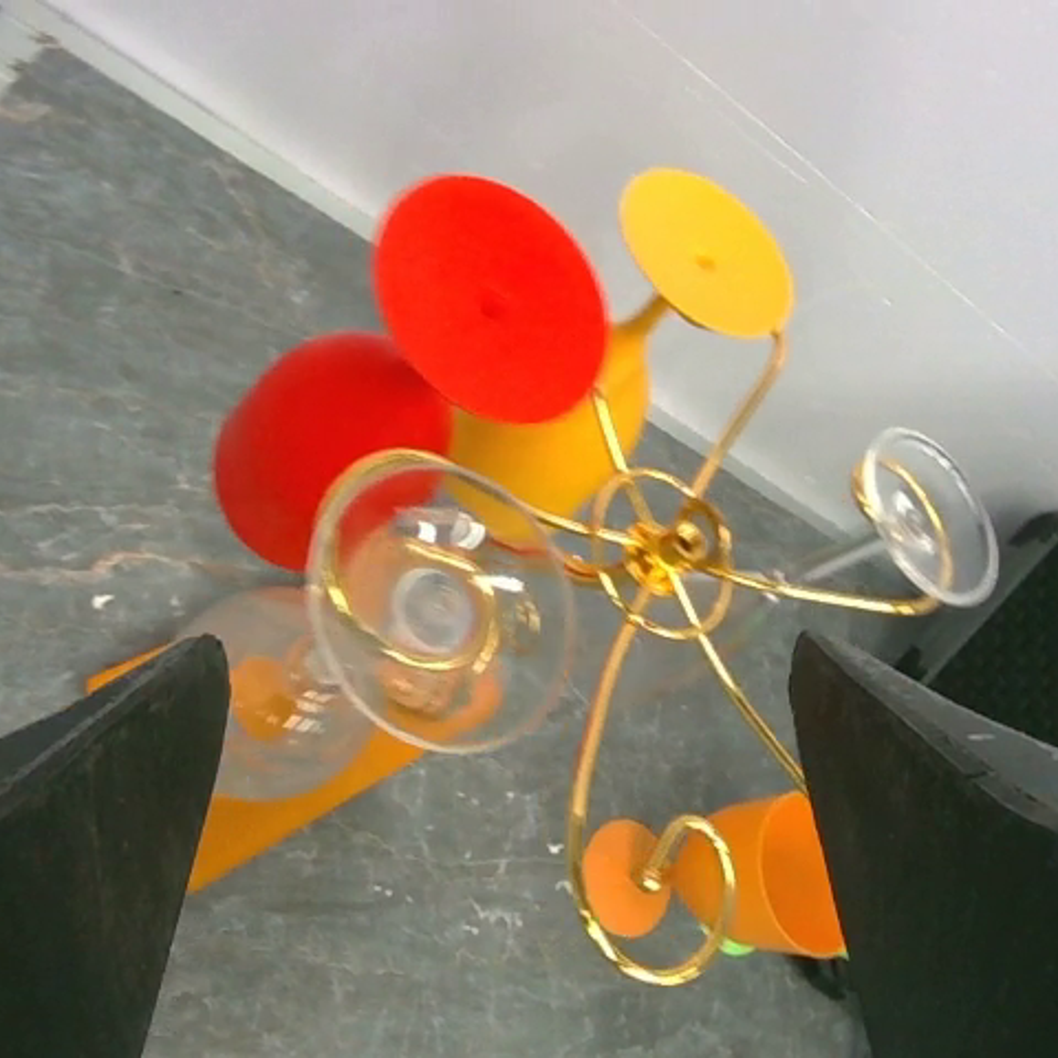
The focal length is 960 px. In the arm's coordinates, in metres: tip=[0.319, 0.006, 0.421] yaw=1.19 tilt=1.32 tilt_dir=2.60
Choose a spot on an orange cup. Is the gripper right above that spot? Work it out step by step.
Orange cup: pixel (787, 924)
Spot straight below the gripper: (357, 722)
Offset right in the image ≈ 0.331 m
Offset up in the image ≈ -0.040 m
Image right, in the arm's axes = (cos(yaw), sin(yaw)) = (cos(1.19), sin(1.19)) = (0.372, 0.928)
Image up, in the arm's axes = (-sin(yaw), cos(yaw)) = (-0.928, 0.372)
Move = offset right × image right + offset up × image up = 0.331 × (0.372, 0.928) + (-0.040) × (-0.928, 0.372) = (0.160, 0.292) m
Target = tip + move = (0.319, 0.006) + (0.160, 0.292) = (0.479, 0.298) m
Distance to move = √(0.160² + 0.292²) = 0.333 m
Lined up (within 0.02 m)? 0.333 ≥ 0.02, so no
